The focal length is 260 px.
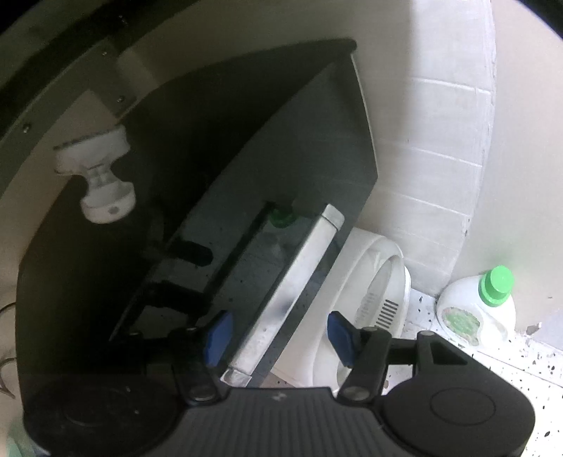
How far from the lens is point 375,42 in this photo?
179 millimetres

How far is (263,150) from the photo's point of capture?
5.81 inches

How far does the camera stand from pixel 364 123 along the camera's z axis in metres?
0.248

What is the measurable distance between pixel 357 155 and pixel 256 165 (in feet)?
0.492

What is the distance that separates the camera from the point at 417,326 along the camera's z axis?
0.555m

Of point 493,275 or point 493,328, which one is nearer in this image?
point 493,275

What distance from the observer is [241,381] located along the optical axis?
152 millimetres

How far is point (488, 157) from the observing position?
20.6 cm

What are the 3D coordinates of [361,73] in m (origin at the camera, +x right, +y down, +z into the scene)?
(0.085, -0.195, 0.222)

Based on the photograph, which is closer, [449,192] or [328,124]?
[328,124]

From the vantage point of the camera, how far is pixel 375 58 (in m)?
0.196

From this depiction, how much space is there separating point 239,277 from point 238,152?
0.072 m

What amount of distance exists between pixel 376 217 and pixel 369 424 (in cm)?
44.5

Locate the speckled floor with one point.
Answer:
[510,359]

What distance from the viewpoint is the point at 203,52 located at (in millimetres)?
290

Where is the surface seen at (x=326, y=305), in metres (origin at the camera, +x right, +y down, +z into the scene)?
(0.056, 0.064, 0.323)

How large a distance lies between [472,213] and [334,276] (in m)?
0.220

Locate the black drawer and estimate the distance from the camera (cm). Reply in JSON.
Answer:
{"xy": [217, 197], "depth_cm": 13.2}

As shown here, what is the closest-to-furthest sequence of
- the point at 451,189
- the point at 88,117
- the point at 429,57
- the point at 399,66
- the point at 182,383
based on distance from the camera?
1. the point at 182,383
2. the point at 429,57
3. the point at 399,66
4. the point at 451,189
5. the point at 88,117
